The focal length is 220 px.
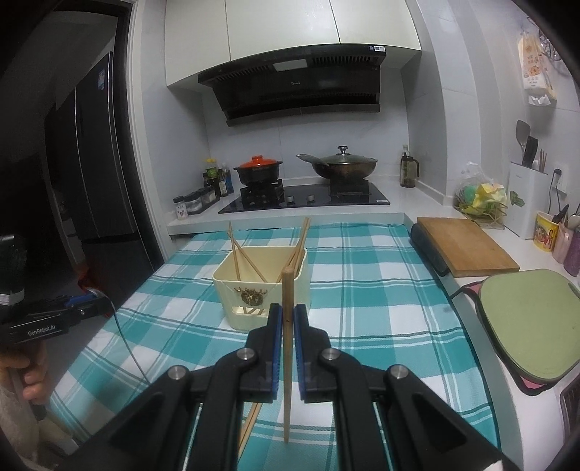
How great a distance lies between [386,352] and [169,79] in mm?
1385

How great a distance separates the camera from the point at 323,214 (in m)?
0.796

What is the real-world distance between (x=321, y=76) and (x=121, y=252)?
1433 millimetres

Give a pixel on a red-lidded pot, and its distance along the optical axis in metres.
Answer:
[258, 170], 0.997 metres

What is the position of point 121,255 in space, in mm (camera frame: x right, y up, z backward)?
(-959, -26, -1037)

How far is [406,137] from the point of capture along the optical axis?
1052 mm

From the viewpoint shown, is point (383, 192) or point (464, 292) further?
point (383, 192)

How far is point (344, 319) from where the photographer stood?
0.411 m

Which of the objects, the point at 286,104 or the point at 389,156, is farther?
the point at 389,156

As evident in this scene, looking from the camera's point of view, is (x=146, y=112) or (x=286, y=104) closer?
(x=146, y=112)

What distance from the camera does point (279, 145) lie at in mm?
1235

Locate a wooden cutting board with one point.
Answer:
[468,246]

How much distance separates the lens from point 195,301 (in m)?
0.517

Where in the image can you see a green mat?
(529, 319)

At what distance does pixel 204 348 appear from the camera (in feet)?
1.251

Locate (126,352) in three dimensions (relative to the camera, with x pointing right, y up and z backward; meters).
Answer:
(-0.353, -0.226, -0.360)

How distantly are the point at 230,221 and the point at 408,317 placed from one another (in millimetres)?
726

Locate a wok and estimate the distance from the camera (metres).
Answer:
[339,163], 0.854 metres

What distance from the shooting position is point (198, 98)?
1088 millimetres

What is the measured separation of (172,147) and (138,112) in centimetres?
28.9

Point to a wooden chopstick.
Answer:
(287, 290)

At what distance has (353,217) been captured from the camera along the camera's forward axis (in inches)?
30.57
